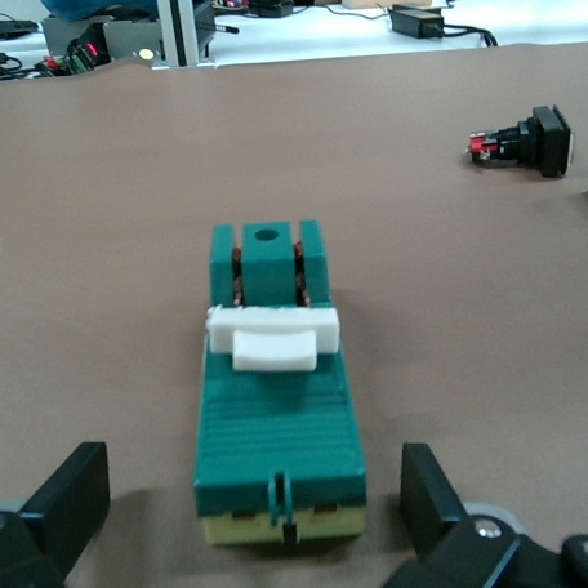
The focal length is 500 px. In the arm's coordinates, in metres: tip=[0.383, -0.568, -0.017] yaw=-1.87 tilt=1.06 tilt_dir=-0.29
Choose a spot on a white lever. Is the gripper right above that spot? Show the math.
White lever: pixel (271, 338)
Where the gripper would land: (253, 472)
Error right in the image ≈ 0.009 m
Error up in the image ≈ 0.007 m
Image right, in the arm's axes = (cos(yaw), sin(yaw)) = (cos(-1.87), sin(-1.87)) = (-0.295, -0.956)
Image up, in the arm's axes = (-sin(yaw), cos(yaw)) = (0.956, -0.295)
Move = error right × image right + error up × image up = 0.009 × (-0.295, -0.956) + 0.007 × (0.956, -0.295) = (0.004, -0.011) m
New position = tip + move = (0.383, -0.568) + (0.004, -0.011) = (0.387, -0.579) m
Length of the move = √(0.004² + (-0.011)²) = 0.012 m
Lined up (within 0.02 m)? 0.012 < 0.02, so yes
